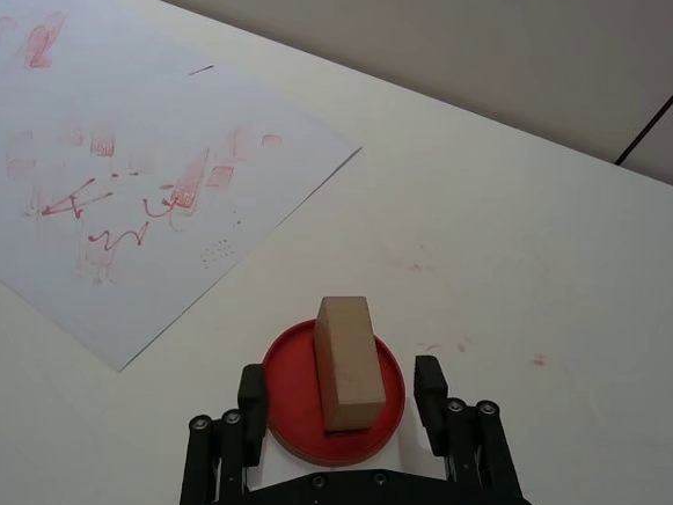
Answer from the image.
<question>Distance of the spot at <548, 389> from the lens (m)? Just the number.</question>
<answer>0.241</answer>
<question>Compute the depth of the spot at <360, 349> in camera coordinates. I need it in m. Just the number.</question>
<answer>0.186</answer>
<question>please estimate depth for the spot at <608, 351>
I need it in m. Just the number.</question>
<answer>0.265</answer>
